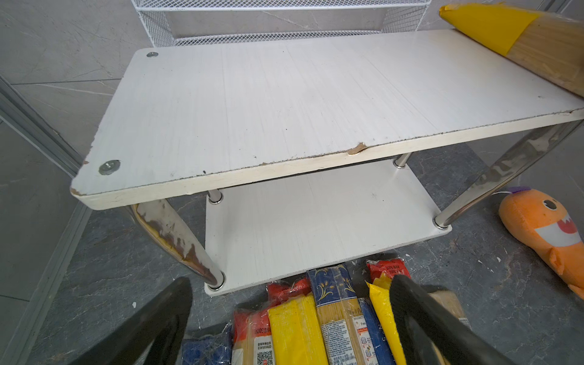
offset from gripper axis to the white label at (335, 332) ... right 6.9 cm / down 25.6 cm
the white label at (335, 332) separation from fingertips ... 28.9 cm
